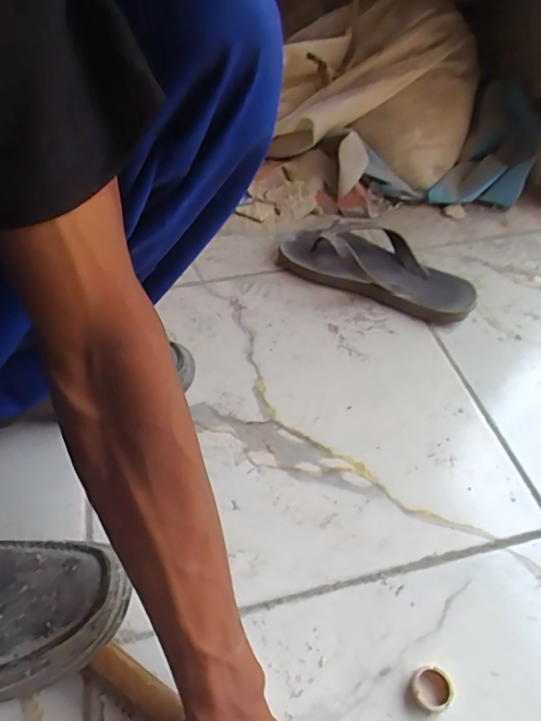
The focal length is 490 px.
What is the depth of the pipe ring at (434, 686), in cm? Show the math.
Edge pixels: (431, 666), (431, 713)
Physical span ≈ 3.3 cm
Span in the image = 713 - 666 = 47 px
Distance = focal length · physical span / span in the image = 490 · 3.3 / 47 = 34.4 cm
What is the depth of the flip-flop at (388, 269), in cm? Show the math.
Edge pixels: (286, 239), (475, 305)
Physical span ≈ 26.2 cm
Span in the image = √((475 - 286)² + (305 - 239)²) = 200 px
Distance = focal length · physical span / span in the image = 490 · 26.2 / 200 = 64.2 cm
